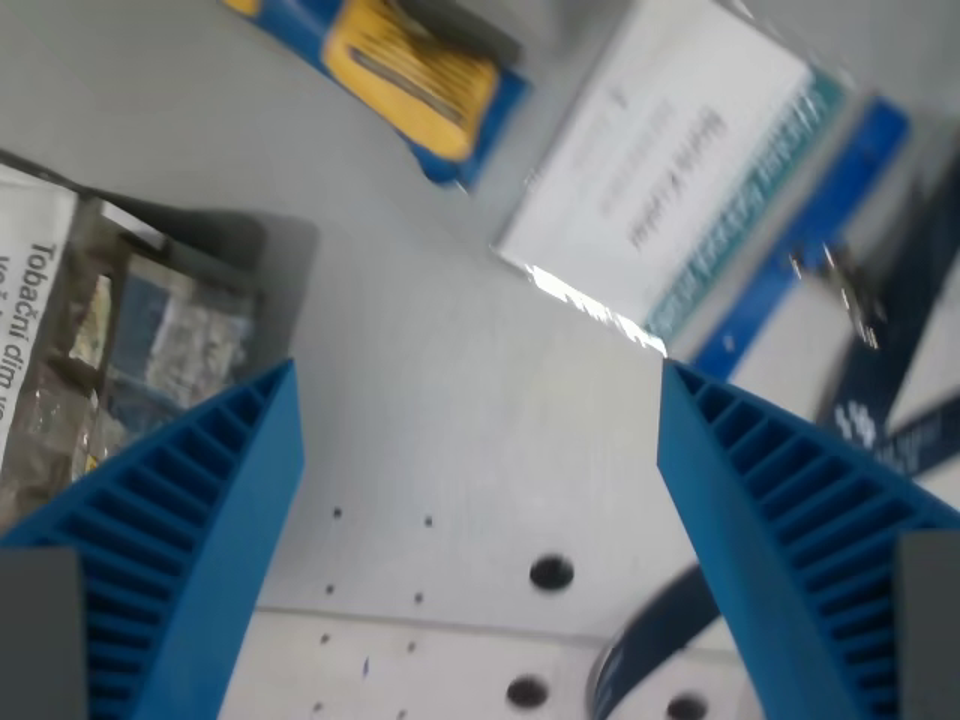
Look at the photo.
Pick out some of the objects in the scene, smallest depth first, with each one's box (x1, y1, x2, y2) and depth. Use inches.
- blue yellow snack wrapper: [222, 0, 528, 188], 10.5 in
- dark blue lanyard: [818, 165, 960, 476], 13.0 in
- dark blue lanyard: [590, 99, 909, 720], 14.4 in

